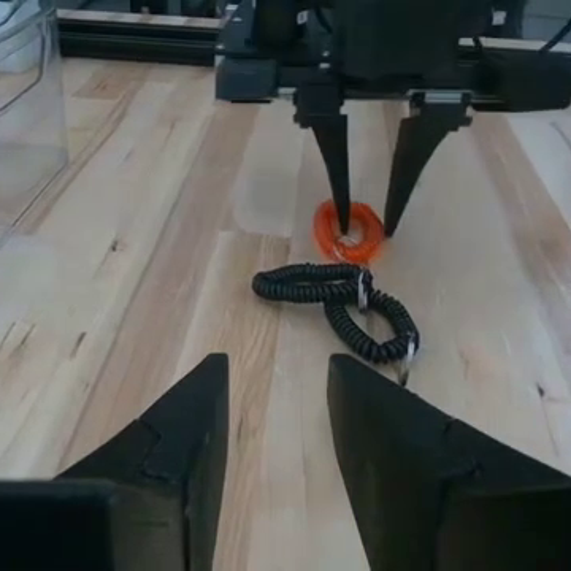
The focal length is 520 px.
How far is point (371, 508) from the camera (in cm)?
8.2
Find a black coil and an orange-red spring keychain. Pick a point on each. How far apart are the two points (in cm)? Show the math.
Black coil: pixel (303, 283), depth ≈ 27.8 cm
Orange-red spring keychain: pixel (346, 251), depth ≈ 30.6 cm
Gap across the image ≈ 3.5 cm
Depth gap = 30.6 − 27.8 = 2.8 cm
Total distance = √(gap across the image² + depth gap²) = √(3.5² + 2.8²) = 4.5 cm
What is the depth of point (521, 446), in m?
0.216
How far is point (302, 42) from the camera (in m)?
0.538
